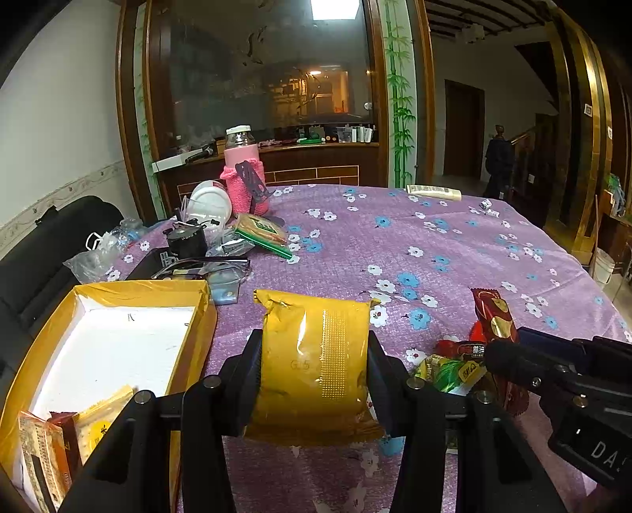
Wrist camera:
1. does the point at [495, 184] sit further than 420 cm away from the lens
No
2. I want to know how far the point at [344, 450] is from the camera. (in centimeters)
About 12.3 cm
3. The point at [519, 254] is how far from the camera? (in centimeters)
About 30.3 cm
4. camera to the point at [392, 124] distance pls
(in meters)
About 1.058 m
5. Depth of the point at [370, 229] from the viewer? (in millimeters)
About 380 mm
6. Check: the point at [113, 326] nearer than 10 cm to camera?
No
